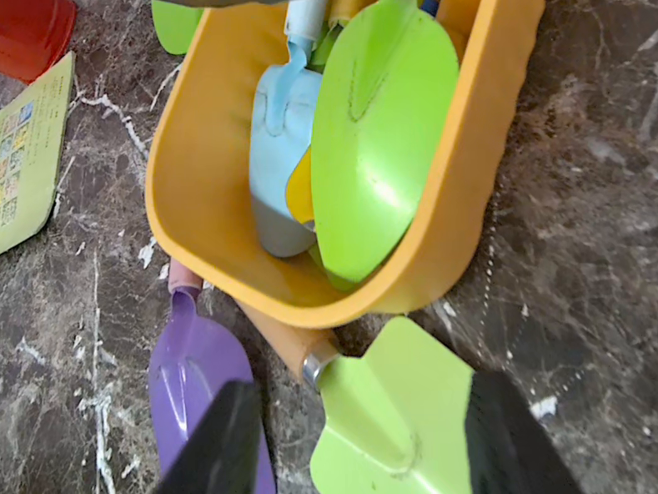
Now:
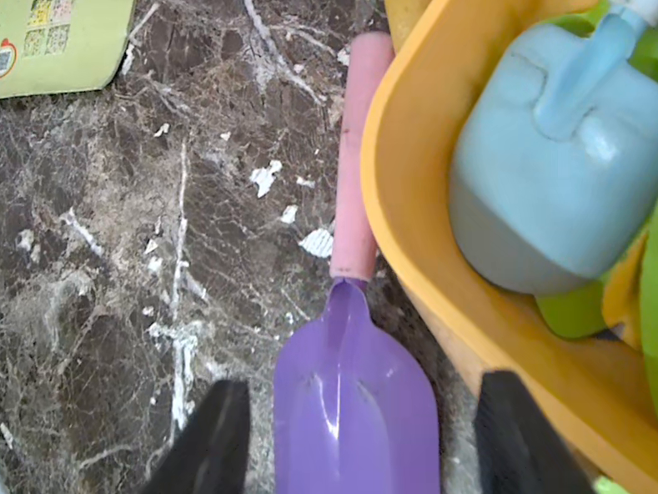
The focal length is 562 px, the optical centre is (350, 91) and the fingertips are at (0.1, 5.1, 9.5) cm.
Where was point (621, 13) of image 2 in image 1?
[291, 38]
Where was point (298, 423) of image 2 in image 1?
[156, 411]
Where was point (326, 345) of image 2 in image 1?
[170, 344]
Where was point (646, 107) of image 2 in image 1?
[310, 88]
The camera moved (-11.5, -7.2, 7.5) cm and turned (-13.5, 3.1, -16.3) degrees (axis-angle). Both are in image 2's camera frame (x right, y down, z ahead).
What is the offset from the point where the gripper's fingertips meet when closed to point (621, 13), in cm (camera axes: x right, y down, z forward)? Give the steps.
Match in image 1: (291, 38)
Lens distortion: small
Corrected for the turn = (291, 38) rotated by (13.5, -3.1, 16.3) degrees = (294, -121)
Shift in x = 294 - 621 = -327 px
Pixels from centre = 294 - 350 = -56 px
Depth = (focal length * move right - pixels from centre * move ahead) / shift = (562 * (-11.5) - (-56) * 7.5) / (-327) = (-6463 - (-420)) / (-327) = -6043 / (-327) = 18.5 cm
Right of the camera: about 8.9 cm
Down from the camera: about -2.4 cm
Offset = (right, down, depth) - fingertips = (8.9, -2.4, 18.5) - (0.1, 5.1, 9.5) = (8.8, -7.5, 9.0) cm
Between the fingers? no
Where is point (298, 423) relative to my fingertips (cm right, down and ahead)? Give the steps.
Match in image 1: (156, 411)
Lens distortion: small
Corrected for the turn = (156, 411) rotated by (13.5, -3.1, 16.3) degrees = (80, 196)
Shift in y = 196 - 423 = -227 px
Pixels from centre = 196 - 91 = 105 px
Depth = (focal length * move down - pixels from centre * move ahead) / shift = (562 * (-7.2) - 105 * 7.5) / (-227) = (-4046.4 - 787.5) / (-227) = -4833.9 / (-227) = 21.3 cm
Right of the camera: about -2.0 cm
Down from the camera: about 11.7 cm
Offset = (right, down, depth) - fingertips = (-2.0, 11.7, 21.3) - (0.1, 5.1, 9.5) = (-2.1, 6.6, 11.8) cm
Between the fingers? no
